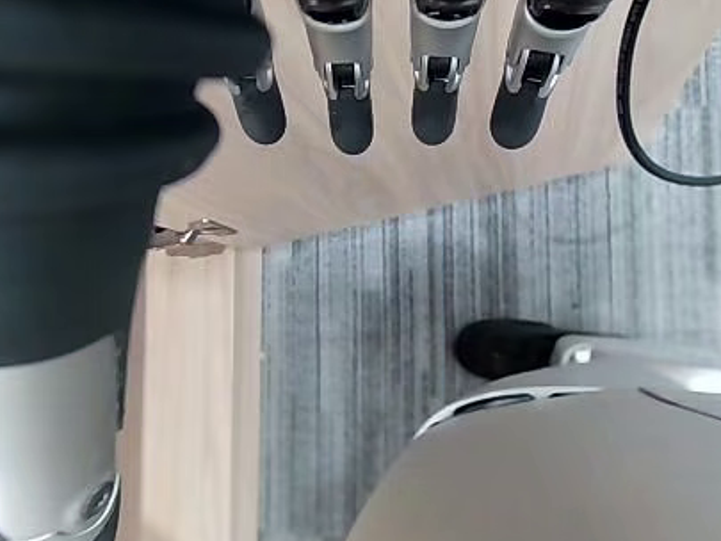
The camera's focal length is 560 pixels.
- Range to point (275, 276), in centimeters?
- About 66.8 cm.
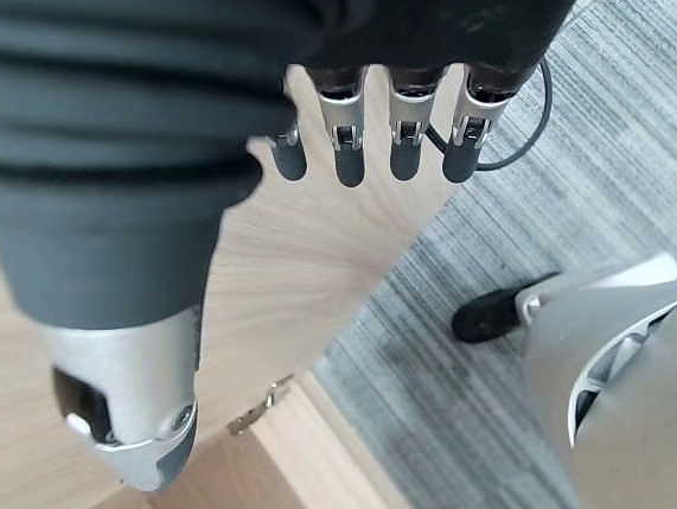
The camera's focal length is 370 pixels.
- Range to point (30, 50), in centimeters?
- About 3.7 cm.
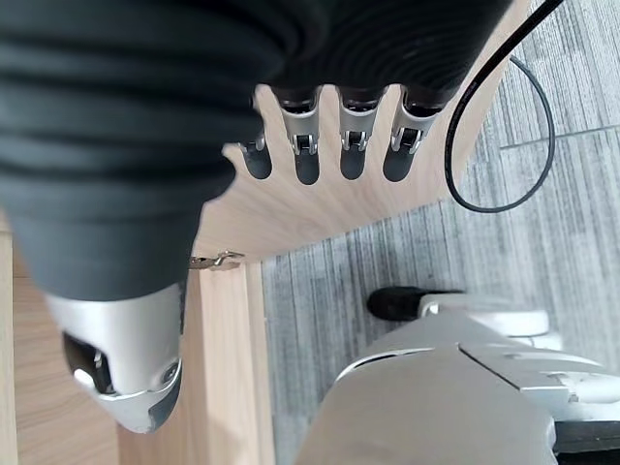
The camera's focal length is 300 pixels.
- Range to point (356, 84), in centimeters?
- About 7.9 cm.
